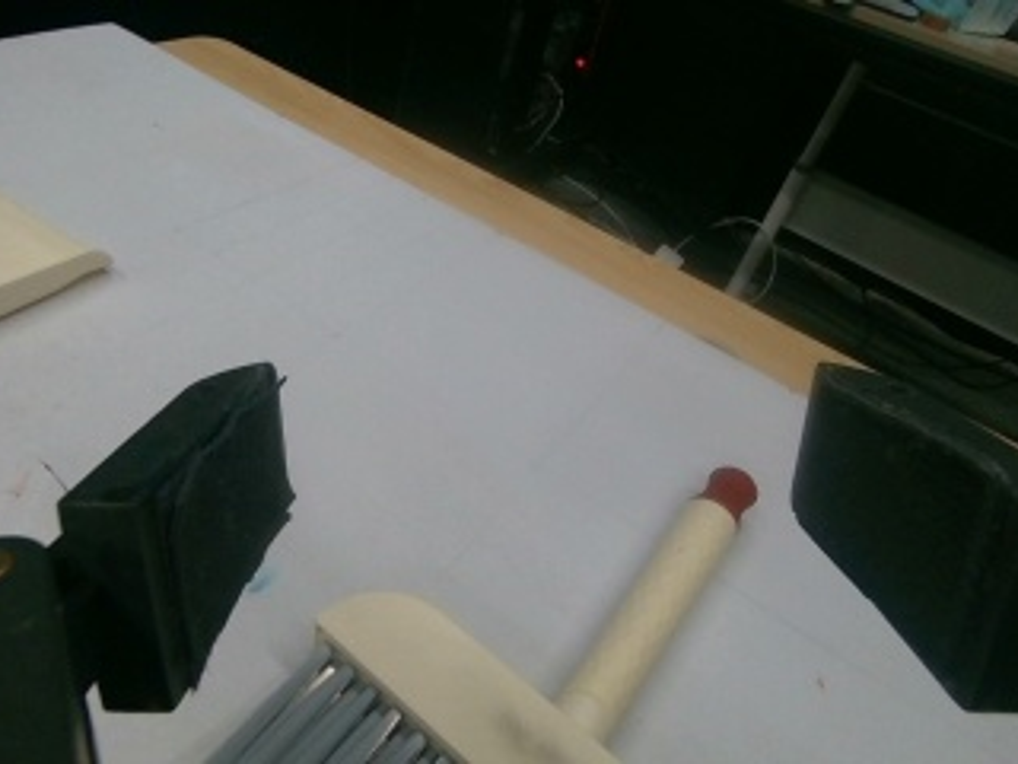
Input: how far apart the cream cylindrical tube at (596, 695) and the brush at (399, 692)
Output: 2.4 inches
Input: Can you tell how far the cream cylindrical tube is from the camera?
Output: 8.5 inches
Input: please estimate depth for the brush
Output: 7.9 inches
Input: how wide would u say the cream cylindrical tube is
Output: 0.7 inches
